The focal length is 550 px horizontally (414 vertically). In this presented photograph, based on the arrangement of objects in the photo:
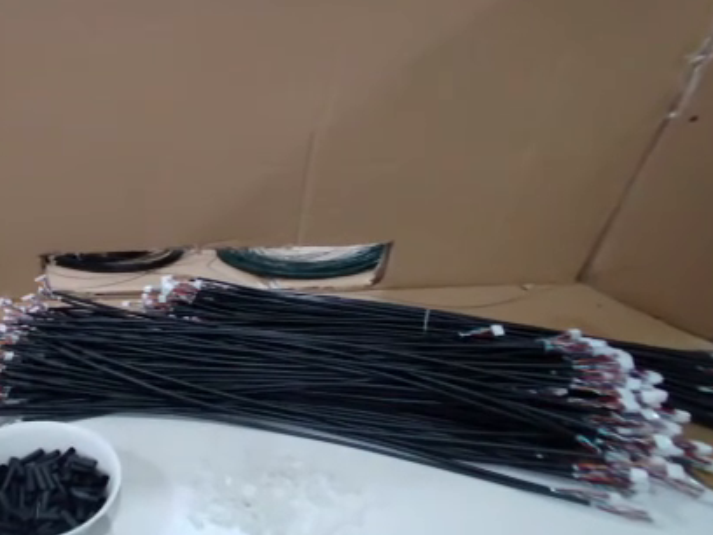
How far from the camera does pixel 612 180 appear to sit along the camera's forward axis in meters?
0.769

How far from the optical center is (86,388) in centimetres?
42.1

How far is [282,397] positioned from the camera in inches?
18.51

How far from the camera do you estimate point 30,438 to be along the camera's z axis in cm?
34.9

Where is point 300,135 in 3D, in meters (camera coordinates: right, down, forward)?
(-0.056, -0.178, 0.602)

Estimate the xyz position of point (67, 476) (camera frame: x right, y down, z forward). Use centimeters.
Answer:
(-18.0, 18.9, 32.8)

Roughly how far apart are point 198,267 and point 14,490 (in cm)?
47.8

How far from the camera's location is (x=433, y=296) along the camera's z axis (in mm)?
770

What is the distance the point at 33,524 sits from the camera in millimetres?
292

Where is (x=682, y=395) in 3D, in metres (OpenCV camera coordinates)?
(0.229, 0.135, 0.585)

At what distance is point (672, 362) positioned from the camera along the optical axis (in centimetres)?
60.2

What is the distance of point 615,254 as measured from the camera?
0.798m

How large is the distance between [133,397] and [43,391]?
79mm

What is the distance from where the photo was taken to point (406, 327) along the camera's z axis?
0.586 m
